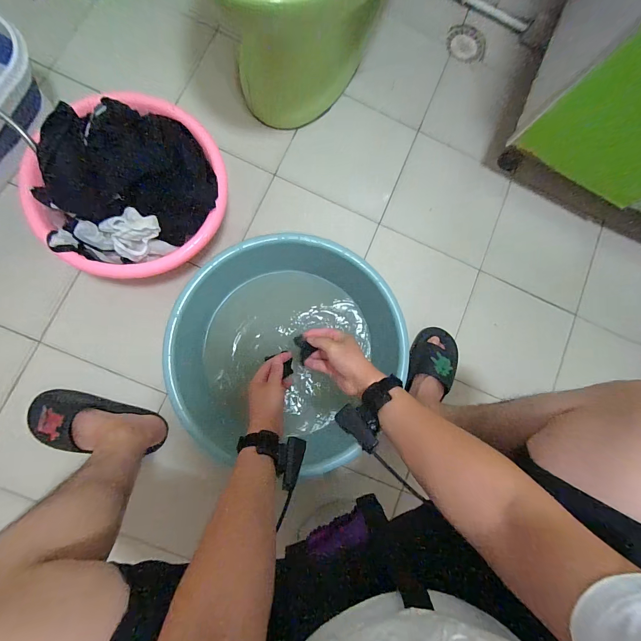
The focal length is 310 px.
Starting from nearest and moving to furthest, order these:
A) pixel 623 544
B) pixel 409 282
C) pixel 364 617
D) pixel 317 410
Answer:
pixel 364 617 → pixel 623 544 → pixel 317 410 → pixel 409 282

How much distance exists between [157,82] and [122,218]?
27.84 inches

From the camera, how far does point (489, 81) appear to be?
3.073 ft

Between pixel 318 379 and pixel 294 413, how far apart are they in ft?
0.30

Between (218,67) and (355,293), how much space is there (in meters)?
0.63

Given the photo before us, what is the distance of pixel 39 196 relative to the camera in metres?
0.61

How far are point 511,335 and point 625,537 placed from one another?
1.975ft

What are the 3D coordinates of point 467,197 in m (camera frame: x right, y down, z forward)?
(0.394, -0.328, 0.841)

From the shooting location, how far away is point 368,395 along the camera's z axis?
0.45 m

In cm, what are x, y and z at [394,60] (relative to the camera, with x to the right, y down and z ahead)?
(20.7, -72.7, 88.1)

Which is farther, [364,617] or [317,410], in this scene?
[317,410]

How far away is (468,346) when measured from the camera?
0.82 m

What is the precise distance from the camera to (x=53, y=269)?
692mm

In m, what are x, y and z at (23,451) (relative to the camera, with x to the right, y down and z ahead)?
(-0.659, 0.291, 0.699)

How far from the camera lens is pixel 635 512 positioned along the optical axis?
0.32 meters

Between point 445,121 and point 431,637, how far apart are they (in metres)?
1.06

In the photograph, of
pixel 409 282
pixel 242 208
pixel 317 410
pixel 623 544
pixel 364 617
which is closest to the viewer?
pixel 364 617

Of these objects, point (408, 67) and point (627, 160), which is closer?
point (627, 160)

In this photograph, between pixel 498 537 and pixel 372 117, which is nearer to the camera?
pixel 498 537

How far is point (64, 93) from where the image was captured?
2.509 feet

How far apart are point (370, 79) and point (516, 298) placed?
2.386 feet

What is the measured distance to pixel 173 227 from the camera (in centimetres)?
61.4

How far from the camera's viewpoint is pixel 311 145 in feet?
2.76
